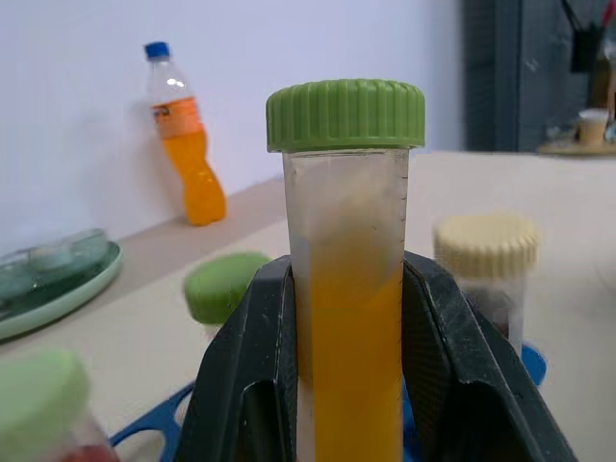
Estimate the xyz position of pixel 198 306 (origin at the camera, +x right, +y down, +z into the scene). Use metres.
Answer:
(-0.038, 0.026, 0.133)

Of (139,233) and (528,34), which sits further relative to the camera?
(528,34)

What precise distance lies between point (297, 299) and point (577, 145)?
4.455 ft

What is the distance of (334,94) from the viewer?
0.224 feet

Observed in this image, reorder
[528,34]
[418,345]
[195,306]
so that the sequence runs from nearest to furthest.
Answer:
[418,345], [195,306], [528,34]

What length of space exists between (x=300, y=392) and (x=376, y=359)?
19 mm

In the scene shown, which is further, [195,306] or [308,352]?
[195,306]

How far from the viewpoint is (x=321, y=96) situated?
0.069 metres

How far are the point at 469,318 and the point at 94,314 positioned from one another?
16.15 inches

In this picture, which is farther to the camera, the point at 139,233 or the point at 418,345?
the point at 139,233

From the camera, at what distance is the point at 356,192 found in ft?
0.240

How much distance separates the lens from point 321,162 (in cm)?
7.3

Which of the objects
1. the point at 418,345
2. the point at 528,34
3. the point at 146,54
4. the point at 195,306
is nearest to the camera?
the point at 418,345

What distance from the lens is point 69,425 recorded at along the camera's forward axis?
0.117 m

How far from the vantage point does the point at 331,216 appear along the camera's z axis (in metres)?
0.074

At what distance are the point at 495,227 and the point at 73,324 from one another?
397 millimetres

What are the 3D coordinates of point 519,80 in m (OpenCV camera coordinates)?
(0.561, -0.404, 0.997)

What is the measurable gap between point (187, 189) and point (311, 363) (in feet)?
1.717

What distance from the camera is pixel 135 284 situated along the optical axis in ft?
1.416

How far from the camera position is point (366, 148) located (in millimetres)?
72

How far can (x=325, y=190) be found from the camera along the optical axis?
0.242 feet

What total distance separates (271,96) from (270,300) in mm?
41

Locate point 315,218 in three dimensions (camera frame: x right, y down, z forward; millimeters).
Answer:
(1, -3, 75)
